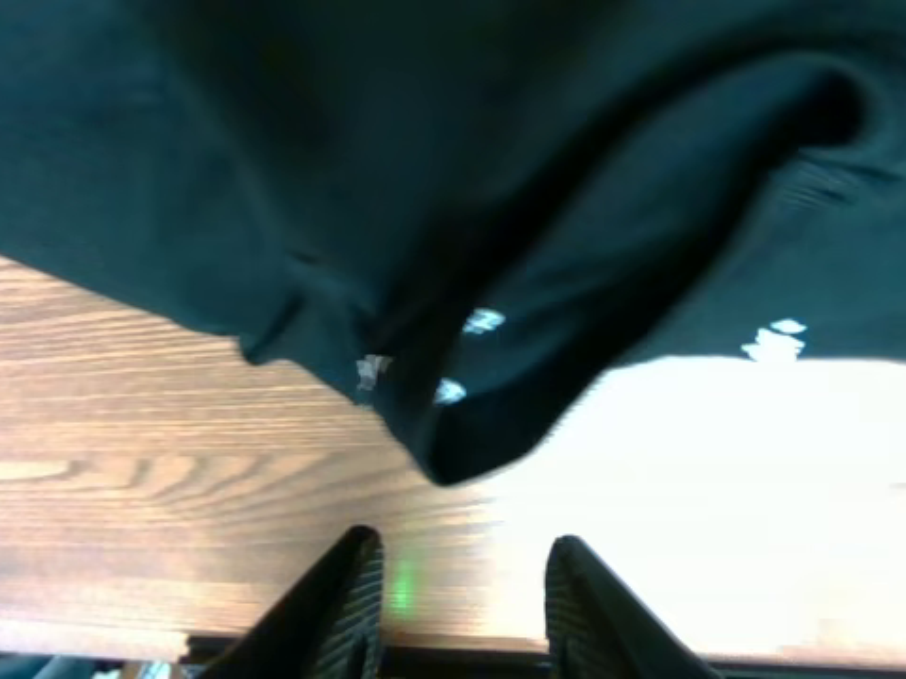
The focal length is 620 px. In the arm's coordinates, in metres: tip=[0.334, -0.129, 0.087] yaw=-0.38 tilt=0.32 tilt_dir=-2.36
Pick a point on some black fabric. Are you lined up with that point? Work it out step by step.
Black fabric: pixel (657, 176)
Going straight down, the gripper lands at: (504, 289)
Error right in the image ≈ 0.030 m
Error up in the image ≈ 0.028 m
Image right, in the arm's axes = (cos(yaw), sin(yaw)) = (cos(-0.38), sin(-0.38)) = (0.929, -0.371)
Image up, in the arm's axes = (-sin(yaw), cos(yaw)) = (0.371, 0.929)
Move = error right × image right + error up × image up = 0.030 × (0.929, -0.371) + 0.028 × (0.371, 0.929) = (0.038, 0.015) m
Goal = tip + move = (0.334, -0.129) + (0.038, 0.015) = (0.372, -0.114) m
Length of the move = √(0.038² + 0.015²) = 0.041 m
Lined up (within 0.02 m)? 0.041 ≥ 0.02, so no
